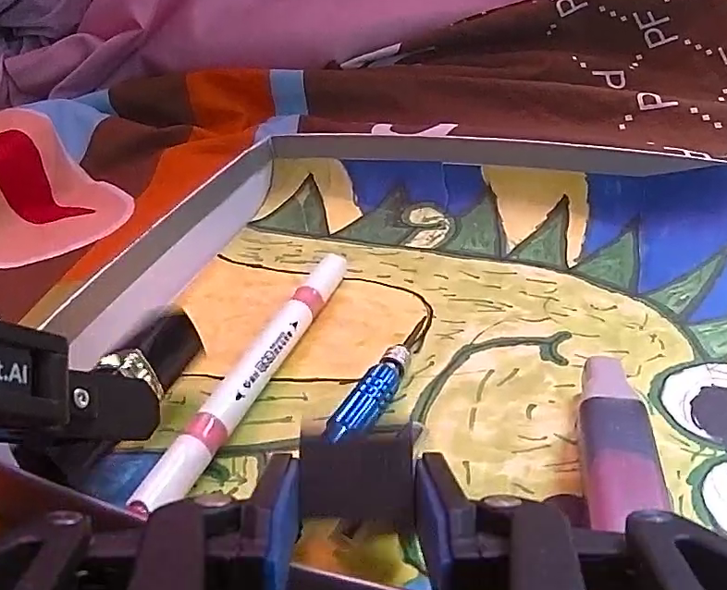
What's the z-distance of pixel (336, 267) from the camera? 30.2 centimeters
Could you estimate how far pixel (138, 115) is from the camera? 50.7 centimeters
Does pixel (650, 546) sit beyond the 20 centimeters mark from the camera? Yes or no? No
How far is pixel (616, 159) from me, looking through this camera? 33.0 centimeters
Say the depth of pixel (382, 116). 46.6 centimeters
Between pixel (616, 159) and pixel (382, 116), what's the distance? 18.6 centimeters
